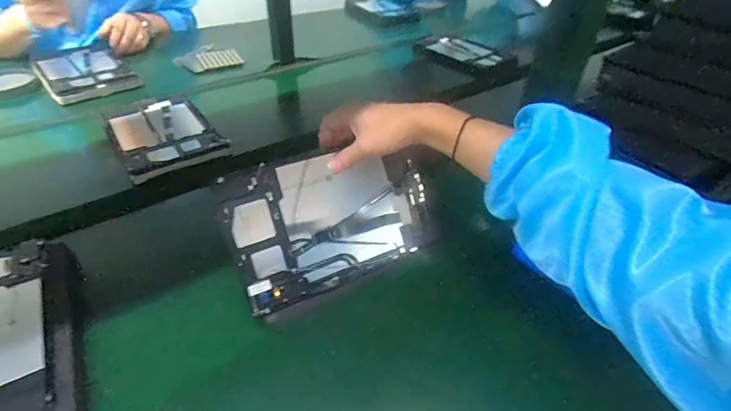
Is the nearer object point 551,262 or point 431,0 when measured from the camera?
point 551,262

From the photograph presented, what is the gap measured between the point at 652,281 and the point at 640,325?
0.04 m

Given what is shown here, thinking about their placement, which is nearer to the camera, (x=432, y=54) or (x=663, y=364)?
(x=663, y=364)

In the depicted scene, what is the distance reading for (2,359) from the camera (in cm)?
38.8

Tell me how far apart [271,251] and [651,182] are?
13.65 inches

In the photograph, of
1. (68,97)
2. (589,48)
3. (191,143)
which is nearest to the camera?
(589,48)

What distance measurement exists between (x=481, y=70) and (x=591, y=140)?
0.77 meters

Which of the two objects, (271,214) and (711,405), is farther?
(271,214)

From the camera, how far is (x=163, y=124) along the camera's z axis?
725 millimetres

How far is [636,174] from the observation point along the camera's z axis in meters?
0.32

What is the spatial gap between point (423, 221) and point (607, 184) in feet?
0.81

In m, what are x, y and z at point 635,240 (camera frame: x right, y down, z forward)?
(0.192, 0.025, 0.295)

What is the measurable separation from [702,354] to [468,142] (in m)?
0.23

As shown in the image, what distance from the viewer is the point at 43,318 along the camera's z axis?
1.386ft

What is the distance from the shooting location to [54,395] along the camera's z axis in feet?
1.21

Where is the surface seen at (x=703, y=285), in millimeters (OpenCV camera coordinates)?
(205, 48, 251)

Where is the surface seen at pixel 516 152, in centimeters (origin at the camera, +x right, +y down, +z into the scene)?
(13.0, -4.6, 35.8)

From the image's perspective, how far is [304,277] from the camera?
0.46 metres

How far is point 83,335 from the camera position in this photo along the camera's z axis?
16.51 inches

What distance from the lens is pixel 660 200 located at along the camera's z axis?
0.29m

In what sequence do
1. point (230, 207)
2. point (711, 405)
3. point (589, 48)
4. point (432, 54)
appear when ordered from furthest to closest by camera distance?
point (432, 54)
point (589, 48)
point (230, 207)
point (711, 405)

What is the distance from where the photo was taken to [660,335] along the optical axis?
0.28m
